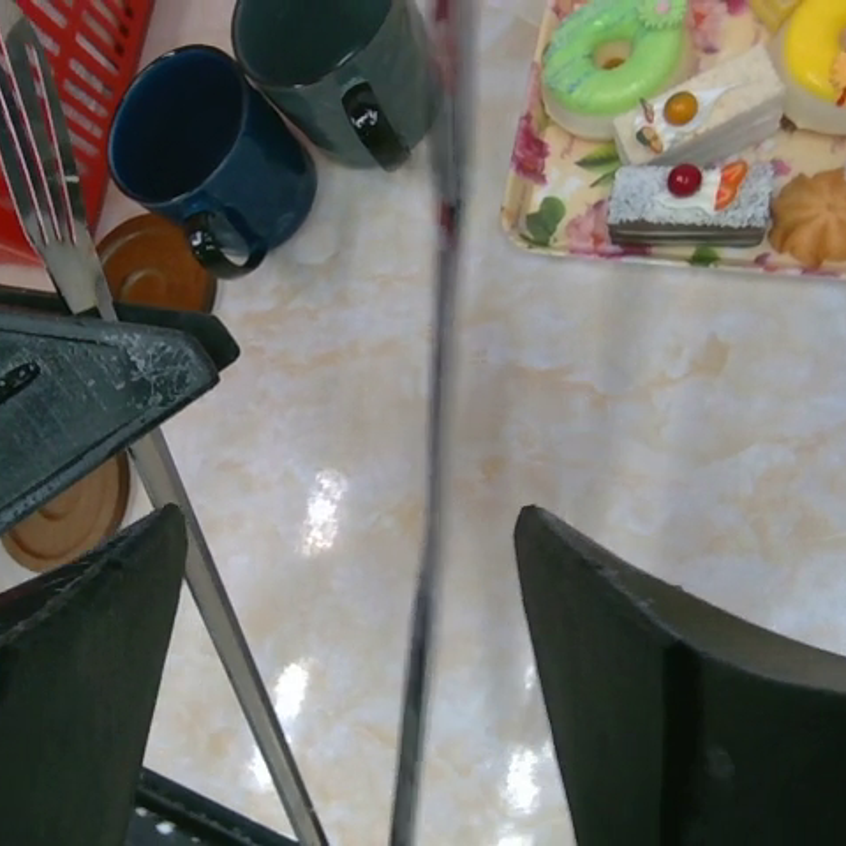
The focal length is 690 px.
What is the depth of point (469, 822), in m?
0.320
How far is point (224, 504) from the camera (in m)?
0.404
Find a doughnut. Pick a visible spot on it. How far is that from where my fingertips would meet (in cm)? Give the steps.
Where the fingertips would meet: pixel (350, 522), depth ≈ 14.9 cm
Doughnut: pixel (617, 51), depth ≈ 32.3 cm
Ahead = object depth - fingertip depth = 32.3 - 14.9 = 17.4 cm
Right of the fingertips ≈ 12.1 cm
Down from the fingertips ≈ -19.8 cm
Straight-line distance = √(ahead² + right² + down²) = √(17.4² + 12.1² + (-19.8)²) = 29.0 cm
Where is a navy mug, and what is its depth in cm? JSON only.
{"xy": [201, 150], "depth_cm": 41.1}
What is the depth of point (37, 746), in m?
0.083
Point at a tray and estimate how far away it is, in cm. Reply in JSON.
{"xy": [554, 207], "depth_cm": 35.2}
